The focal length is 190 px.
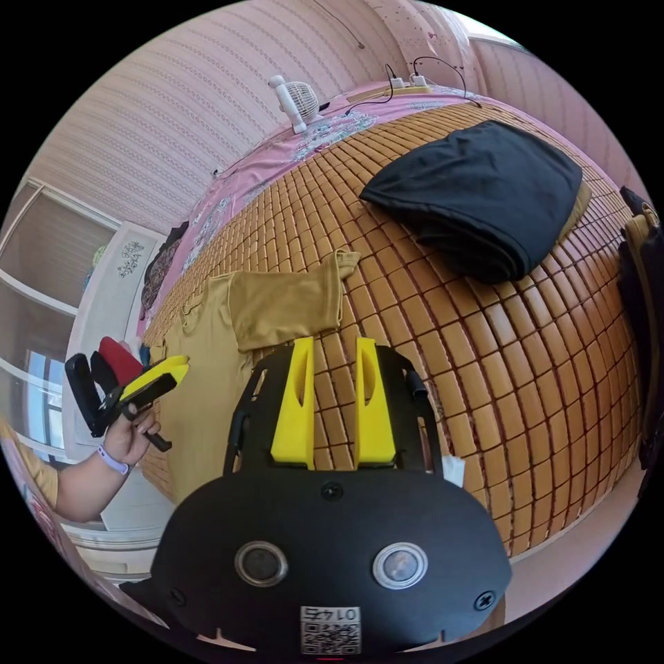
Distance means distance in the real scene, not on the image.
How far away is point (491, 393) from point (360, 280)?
0.578 ft

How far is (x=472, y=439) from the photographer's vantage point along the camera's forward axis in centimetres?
12.5

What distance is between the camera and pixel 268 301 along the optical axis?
283mm

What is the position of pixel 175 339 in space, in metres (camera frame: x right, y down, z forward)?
(-0.473, 0.005, 0.467)

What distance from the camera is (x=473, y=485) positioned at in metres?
0.111

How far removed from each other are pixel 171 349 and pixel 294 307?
1.644 ft

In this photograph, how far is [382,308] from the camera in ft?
0.634

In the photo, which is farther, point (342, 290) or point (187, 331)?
point (187, 331)

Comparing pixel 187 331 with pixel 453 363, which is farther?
pixel 187 331

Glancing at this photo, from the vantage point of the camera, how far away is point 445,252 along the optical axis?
0.148 metres

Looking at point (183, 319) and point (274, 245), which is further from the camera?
point (183, 319)

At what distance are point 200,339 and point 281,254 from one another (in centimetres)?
27.0

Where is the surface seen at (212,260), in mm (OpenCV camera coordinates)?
(-339, -219, 459)

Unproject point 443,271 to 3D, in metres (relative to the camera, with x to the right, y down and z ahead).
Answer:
(0.112, -0.067, 0.170)

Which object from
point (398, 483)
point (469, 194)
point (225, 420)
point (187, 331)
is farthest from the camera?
point (187, 331)

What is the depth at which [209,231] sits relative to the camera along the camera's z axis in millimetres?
591

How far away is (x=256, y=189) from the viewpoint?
0.475 meters

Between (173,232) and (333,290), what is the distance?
1525 mm

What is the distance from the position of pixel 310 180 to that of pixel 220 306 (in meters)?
0.334

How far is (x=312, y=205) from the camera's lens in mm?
303

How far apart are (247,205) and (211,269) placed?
22.5 cm

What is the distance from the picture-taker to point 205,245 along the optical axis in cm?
55.6

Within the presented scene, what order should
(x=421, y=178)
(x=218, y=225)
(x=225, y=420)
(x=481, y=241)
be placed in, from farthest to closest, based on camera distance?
(x=218, y=225) → (x=225, y=420) → (x=421, y=178) → (x=481, y=241)
